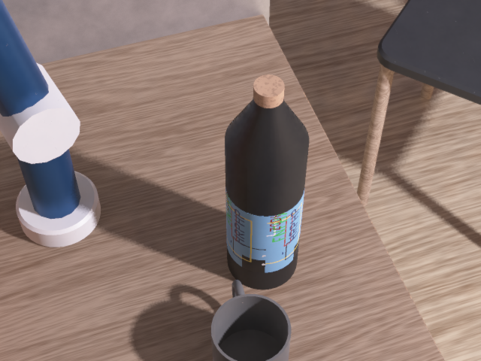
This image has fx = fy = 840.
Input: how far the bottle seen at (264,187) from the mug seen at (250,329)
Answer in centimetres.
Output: 20.9 cm
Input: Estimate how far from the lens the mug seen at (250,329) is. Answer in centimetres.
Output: 99.1 cm
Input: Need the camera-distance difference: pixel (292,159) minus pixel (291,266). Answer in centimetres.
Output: -17.2 cm
